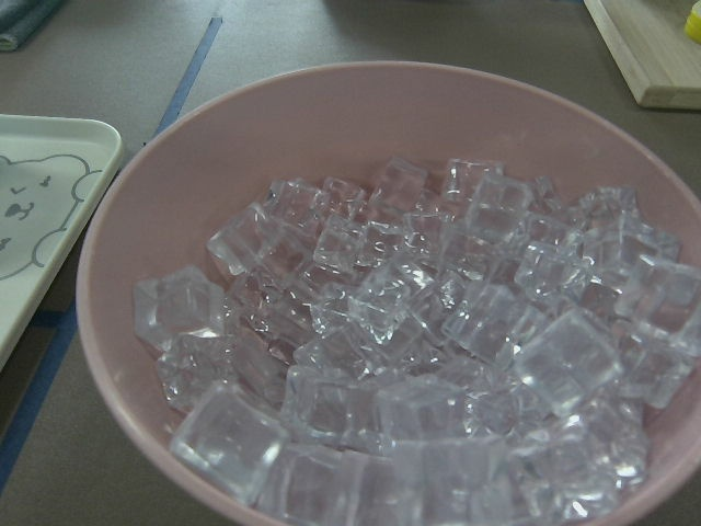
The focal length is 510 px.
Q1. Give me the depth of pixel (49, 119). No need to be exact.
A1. About 35 centimeters

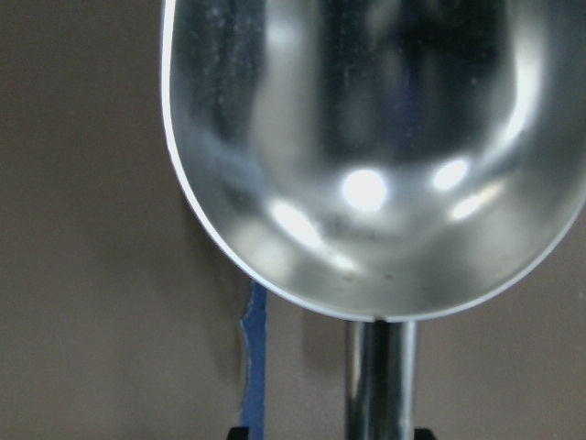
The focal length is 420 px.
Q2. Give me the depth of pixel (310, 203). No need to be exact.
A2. About 12 centimeters

